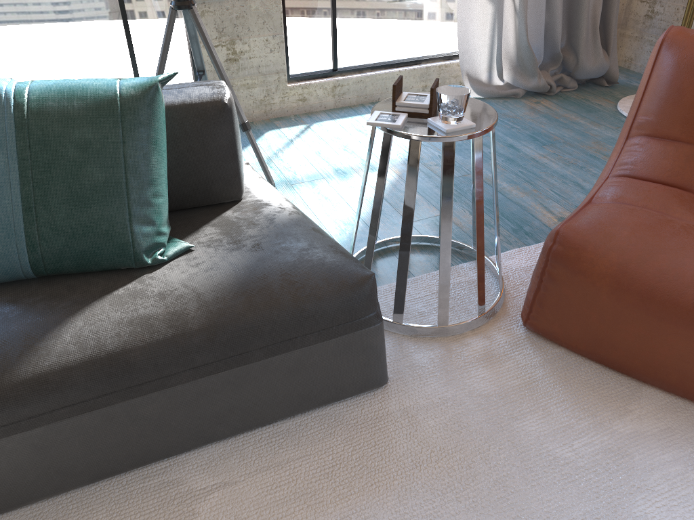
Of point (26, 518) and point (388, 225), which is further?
point (388, 225)

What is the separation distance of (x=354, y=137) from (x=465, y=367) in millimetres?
1744

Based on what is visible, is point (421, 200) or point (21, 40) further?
point (21, 40)

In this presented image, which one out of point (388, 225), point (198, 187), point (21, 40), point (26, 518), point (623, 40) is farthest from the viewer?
point (623, 40)

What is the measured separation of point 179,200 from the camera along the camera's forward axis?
1.72 metres

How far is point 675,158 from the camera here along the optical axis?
1.85 meters

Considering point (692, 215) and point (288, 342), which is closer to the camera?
point (288, 342)

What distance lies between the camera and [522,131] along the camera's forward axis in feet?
10.4

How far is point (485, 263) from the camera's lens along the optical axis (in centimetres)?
213

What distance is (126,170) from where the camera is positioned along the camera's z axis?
1414mm

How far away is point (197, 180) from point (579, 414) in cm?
121

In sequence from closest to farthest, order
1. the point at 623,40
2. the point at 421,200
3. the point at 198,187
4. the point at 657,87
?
the point at 198,187 → the point at 657,87 → the point at 421,200 → the point at 623,40

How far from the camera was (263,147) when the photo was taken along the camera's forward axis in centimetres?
306

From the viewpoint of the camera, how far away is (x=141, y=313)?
4.40 feet

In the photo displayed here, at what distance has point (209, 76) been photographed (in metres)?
3.14

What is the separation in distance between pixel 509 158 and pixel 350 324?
5.71 feet

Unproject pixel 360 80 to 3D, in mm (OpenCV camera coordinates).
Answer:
(77, -1045, 3492)

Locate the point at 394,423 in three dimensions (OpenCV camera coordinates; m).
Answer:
(0.12, 0.42, 1.54)

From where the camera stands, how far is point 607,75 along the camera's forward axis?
3.72m

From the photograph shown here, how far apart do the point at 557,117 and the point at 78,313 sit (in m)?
2.83

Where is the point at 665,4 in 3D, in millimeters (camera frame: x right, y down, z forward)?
(1967, -1578, 3708)

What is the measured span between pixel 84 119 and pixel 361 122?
82.9 inches

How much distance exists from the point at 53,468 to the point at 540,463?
112cm
